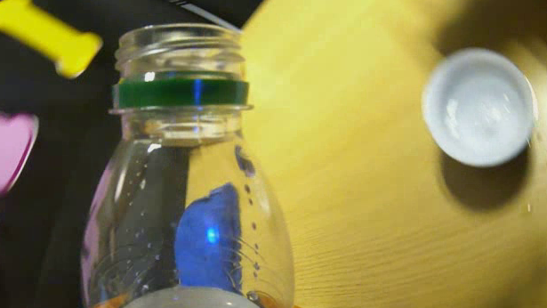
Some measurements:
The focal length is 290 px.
[request] Depth to the spot at x=303, y=261, please. Answer in centimeters.
[reply] 30.6 cm
[request] Of the spot at x=191, y=197 and the spot at x=57, y=125, which lies nearer to the camera?
[reply] the spot at x=191, y=197
[request] In this picture, how far from the camera is the spot at x=5, y=68 (centimeters)?
[reply] 32.7 cm
[request] Depth estimate for the spot at x=206, y=13, please. Answer in centimeters.
[reply] 75.8 cm
[request] Nearer to camera: the spot at x=374, y=254, or the spot at x=253, y=287?
[reply] the spot at x=253, y=287
